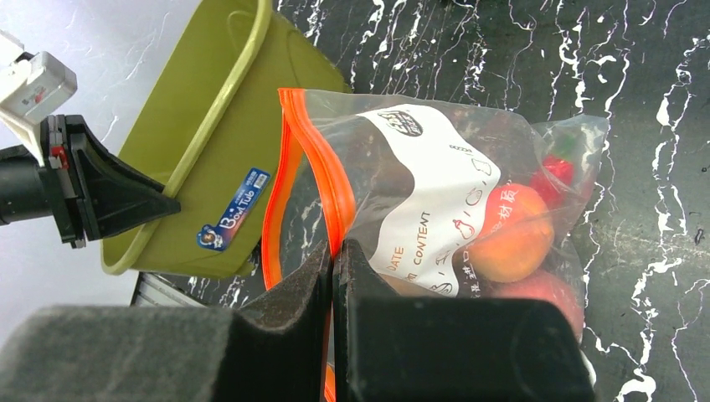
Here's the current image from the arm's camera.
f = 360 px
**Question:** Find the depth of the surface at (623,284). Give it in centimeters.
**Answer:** I'd say 31.6 centimeters.

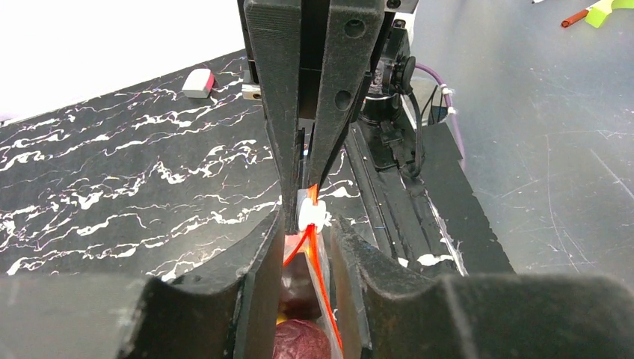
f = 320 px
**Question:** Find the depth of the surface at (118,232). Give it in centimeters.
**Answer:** I'd say 47.1 centimeters.

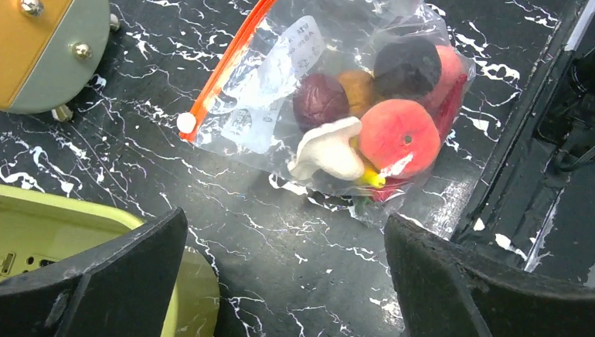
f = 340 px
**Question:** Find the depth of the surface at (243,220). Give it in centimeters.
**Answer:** I'd say 39.7 centimeters.

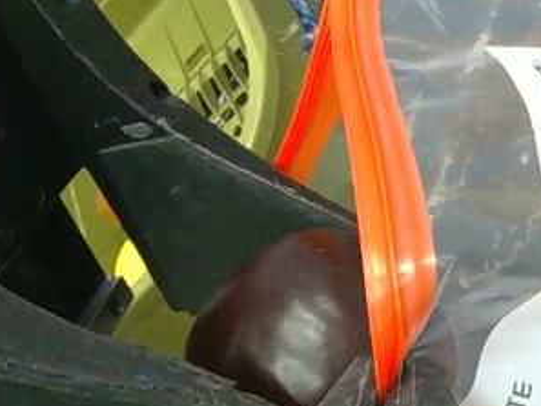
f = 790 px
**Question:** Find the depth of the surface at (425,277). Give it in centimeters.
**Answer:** I'd say 11.8 centimeters.

